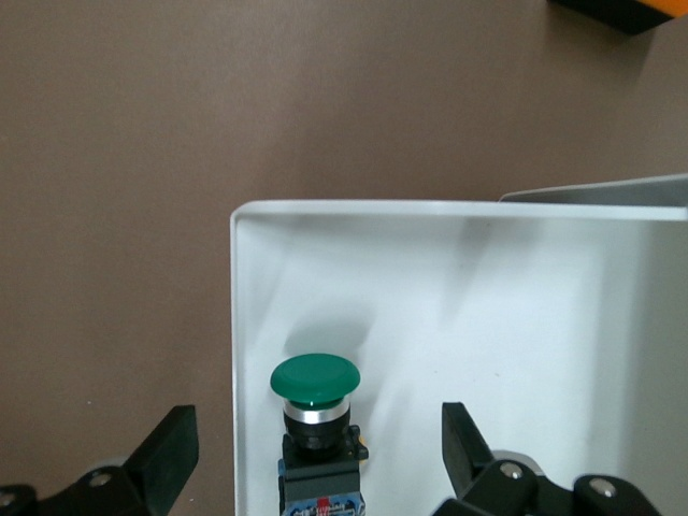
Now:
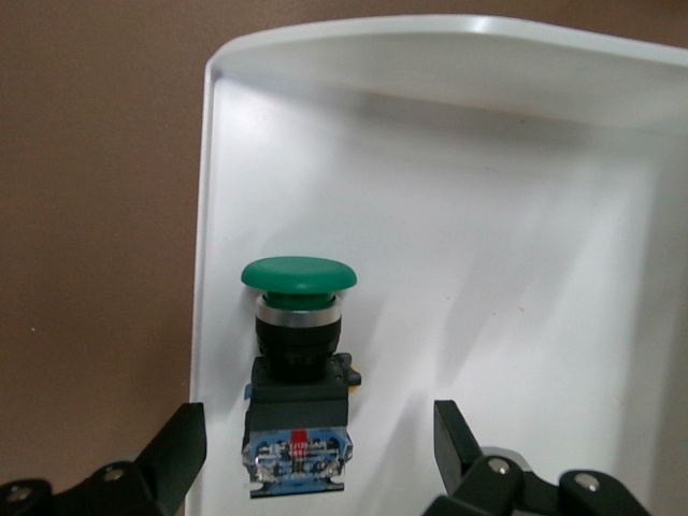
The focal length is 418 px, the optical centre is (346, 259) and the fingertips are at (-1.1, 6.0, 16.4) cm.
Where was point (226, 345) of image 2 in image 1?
[260, 426]
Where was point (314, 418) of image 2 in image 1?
[333, 488]
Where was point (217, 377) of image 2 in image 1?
[254, 452]
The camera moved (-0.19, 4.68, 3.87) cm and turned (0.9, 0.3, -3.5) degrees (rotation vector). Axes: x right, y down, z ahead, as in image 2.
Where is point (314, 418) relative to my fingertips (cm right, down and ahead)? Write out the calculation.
In image 1: (333, 488)
Lens distortion: small
Corrected for the turn = (333, 488) rotated by (-0.9, -0.3, 3.5) degrees = (316, 495)
Disparity in y = 495 - 418 = 77 px
Pixels from centre = 495 - 259 = 236 px
Depth = (focal length × move down - pixels from centre × move ahead) / disparity = (418 × 4.68 - 236 × 3.87) / 77 = (1956.24 - 913.32) / 77 = 1042.92 / 77 = 13.5 cm
Right of the camera = (x - centre x) × depth / focal length = (314 - 346) × 13.5 / 418 = -1.0 cm
Down from the camera = (y - centre y) × depth / focal length = (418 - 259) × 13.5 / 418 = 5.1 cm
From the fingertips = (right, down, depth) - fingertips = (-1.0, 5.1, 13.5) - (-1.1, 6.0, 16.4) = (0.1, -0.9, -2.9) cm
Would closing now pinch that exact spot? maybe
